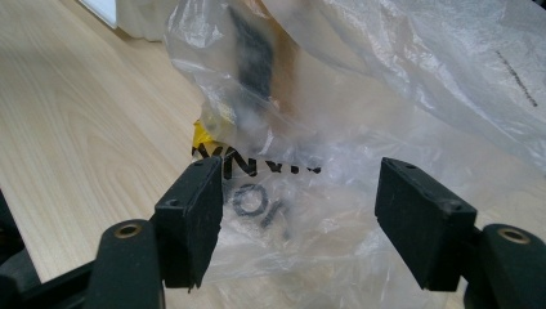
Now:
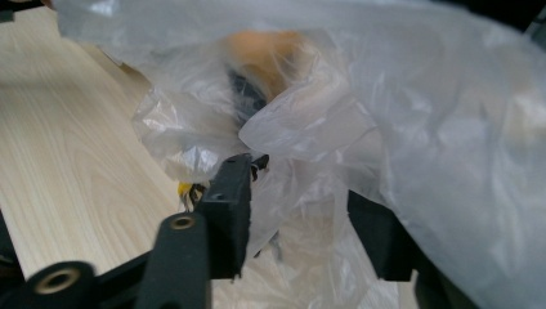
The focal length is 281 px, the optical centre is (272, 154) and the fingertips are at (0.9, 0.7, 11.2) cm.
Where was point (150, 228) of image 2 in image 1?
[150, 188]
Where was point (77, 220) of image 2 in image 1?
[74, 179]
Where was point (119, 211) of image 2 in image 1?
[117, 171]
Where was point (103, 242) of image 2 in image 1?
[102, 200]
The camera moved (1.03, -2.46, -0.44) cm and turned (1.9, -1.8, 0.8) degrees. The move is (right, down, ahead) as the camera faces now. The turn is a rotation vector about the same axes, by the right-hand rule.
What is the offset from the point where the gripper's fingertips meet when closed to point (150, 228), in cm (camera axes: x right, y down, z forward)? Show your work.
Match in image 1: (150, 188)
Lens distortion: small
Corrected for the turn = (150, 188) rotated by (-1.9, 1.8, -0.8) degrees = (160, 199)
Parallax in y = 199 - 228 = -29 px
Pixels from centre = 199 - 154 = 45 px
Depth = (focal length * move down - pixels from centre * move ahead) / parallax = (281 * (-2.46) - 45 * (-0.44)) / (-29) = (-691.26 - (-19.8)) / (-29) = -671.46 / (-29) = 23.2 cm
Right of the camera: about -10.2 cm
Down from the camera: about 6.1 cm
From the fingertips = (right, down, depth) - fingertips = (-10.2, 6.1, 23.2) - (0.9, 0.7, 11.2) = (-11.1, 5.4, 12.0) cm
If I closed now, would that point be between the fingertips? no
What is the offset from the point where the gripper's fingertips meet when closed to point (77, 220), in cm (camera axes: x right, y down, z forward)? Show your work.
Match in image 1: (74, 179)
Lens distortion: small
Corrected for the turn = (74, 179) rotated by (-1.9, 1.8, -0.8) degrees = (87, 190)
Parallax in y = 190 - 220 = -30 px
Pixels from centre = 190 - 154 = 36 px
Depth = (focal length * move down - pixels from centre * move ahead) / parallax = (281 * (-2.46) - 36 * (-0.44)) / (-30) = (-691.26 - (-15.84)) / (-30) = -675.42 / (-30) = 22.5 cm
Right of the camera: about -15.8 cm
Down from the camera: about 5.4 cm
From the fingertips = (right, down, depth) - fingertips = (-15.8, 5.4, 22.5) - (0.9, 0.7, 11.2) = (-16.7, 4.7, 11.3) cm
If I closed now, would that point be between the fingertips? no
